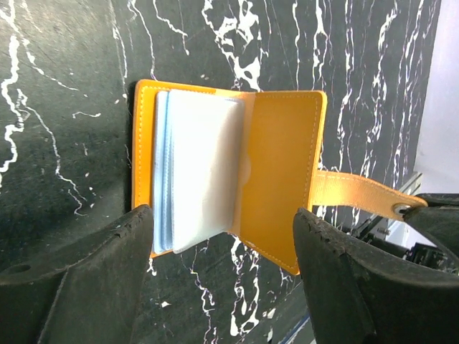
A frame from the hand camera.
Depth estimate for the orange leather at x=284, y=185, please. I need it in inches. Return JSON.
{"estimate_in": 7.2}
Looking down from my wrist, is the orange leather at x=284, y=185 off to my left? Return JSON.
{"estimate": false}
